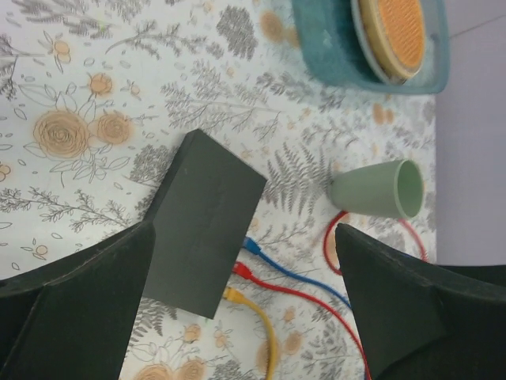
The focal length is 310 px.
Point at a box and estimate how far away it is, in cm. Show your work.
Position in the image: (202, 222)
Opposite edges: (165, 302), (225, 149)
Span in the image = sqrt((225 - 165)^2 + (302 - 149)^2) = 164 px
True span ≈ 15.5 cm
Distance from the camera = focal length * true span / span in the image = 310 * 15.5 / 164 = 29.3 cm
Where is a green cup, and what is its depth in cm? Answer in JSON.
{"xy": [379, 188], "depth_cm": 37.7}
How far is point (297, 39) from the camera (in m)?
0.43
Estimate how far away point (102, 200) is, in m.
0.27
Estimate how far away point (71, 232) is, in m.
0.25
